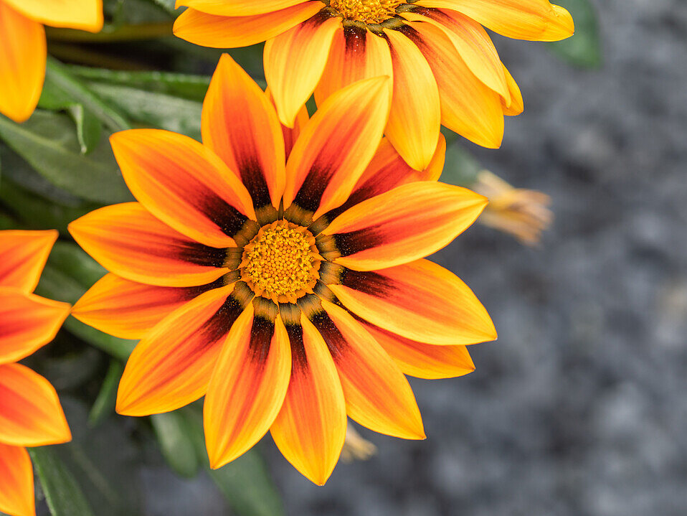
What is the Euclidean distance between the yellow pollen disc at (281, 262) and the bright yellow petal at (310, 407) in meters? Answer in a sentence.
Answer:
The Euclidean distance from the yellow pollen disc at (281, 262) to the bright yellow petal at (310, 407) measures 0.029 m.
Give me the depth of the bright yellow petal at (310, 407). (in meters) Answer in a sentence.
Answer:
Seen from the camera, the bright yellow petal at (310, 407) lies at a depth of 0.193 m.
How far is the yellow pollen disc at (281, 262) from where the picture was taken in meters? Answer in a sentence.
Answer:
In this image, the depth of the yellow pollen disc at (281, 262) is roughly 0.203 m.
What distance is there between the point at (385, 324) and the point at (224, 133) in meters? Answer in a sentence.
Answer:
A string stretched from the point at (385, 324) to the point at (224, 133) would measure 0.045 m.
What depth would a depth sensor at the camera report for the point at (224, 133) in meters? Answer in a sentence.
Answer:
The estimated depth of the point at (224, 133) from the camera is 0.183 m.
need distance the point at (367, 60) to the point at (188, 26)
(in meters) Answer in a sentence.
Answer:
As the crow flies, the point at (367, 60) to the point at (188, 26) is 0.031 m.
